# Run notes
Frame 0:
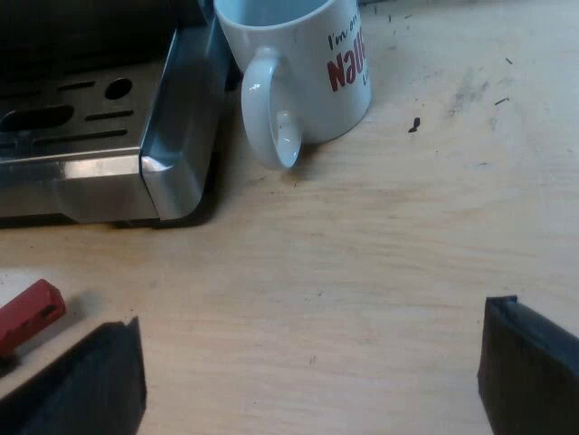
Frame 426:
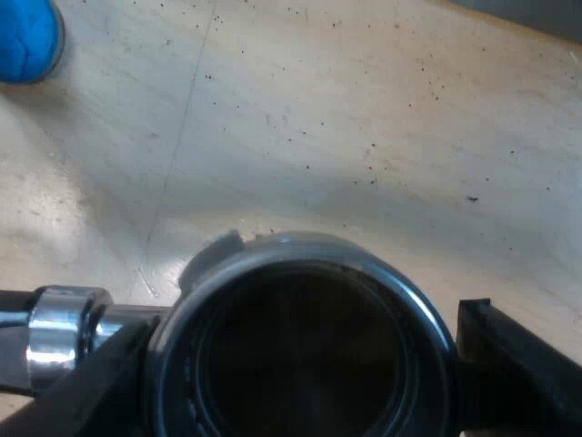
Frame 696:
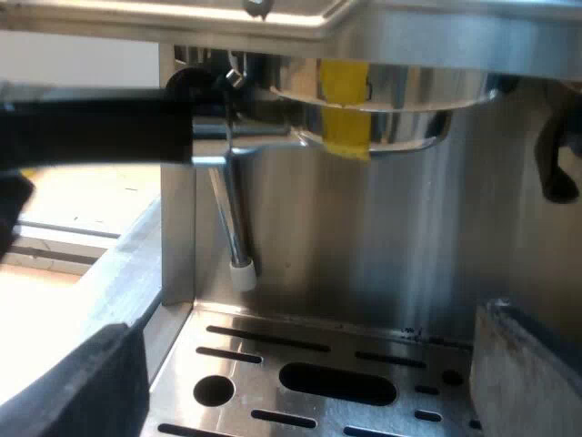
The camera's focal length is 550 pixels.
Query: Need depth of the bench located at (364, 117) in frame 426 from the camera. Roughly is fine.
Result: Estimated at 0.26 meters.
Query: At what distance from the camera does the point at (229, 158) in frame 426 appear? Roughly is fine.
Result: Around 0.27 meters.
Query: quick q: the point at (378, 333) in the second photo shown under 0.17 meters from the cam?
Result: Yes.
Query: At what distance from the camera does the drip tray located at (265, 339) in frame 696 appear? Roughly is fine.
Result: 0.29 meters.
